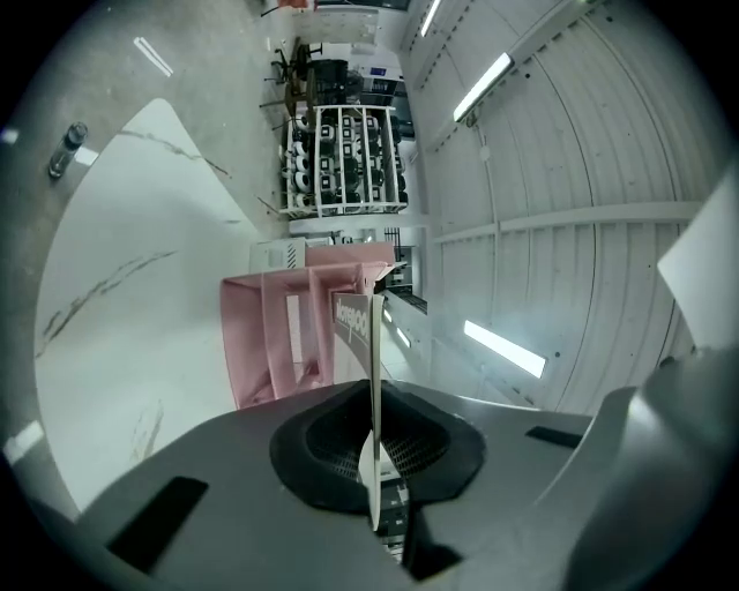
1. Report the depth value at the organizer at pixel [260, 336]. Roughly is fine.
about 0.4 m
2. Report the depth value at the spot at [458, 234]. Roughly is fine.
about 2.5 m
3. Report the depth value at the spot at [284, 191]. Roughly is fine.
about 2.5 m
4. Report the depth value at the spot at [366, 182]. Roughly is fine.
about 2.6 m
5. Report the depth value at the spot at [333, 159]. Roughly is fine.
about 2.5 m
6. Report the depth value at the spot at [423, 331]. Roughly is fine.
about 4.5 m
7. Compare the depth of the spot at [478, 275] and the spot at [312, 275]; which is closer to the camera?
the spot at [312, 275]
